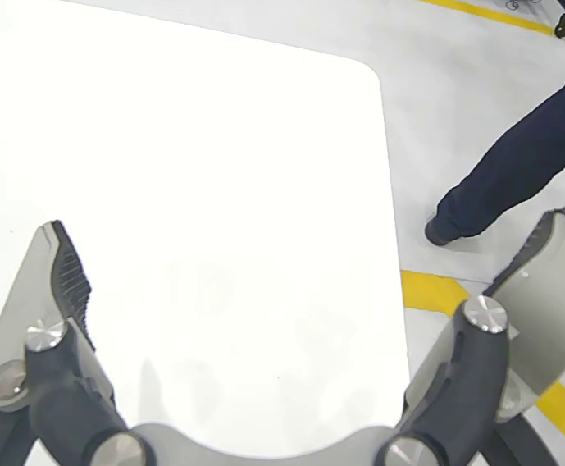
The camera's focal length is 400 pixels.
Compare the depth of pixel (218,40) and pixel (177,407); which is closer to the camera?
pixel (177,407)
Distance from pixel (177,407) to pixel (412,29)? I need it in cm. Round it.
173
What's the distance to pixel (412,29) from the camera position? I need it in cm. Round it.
156
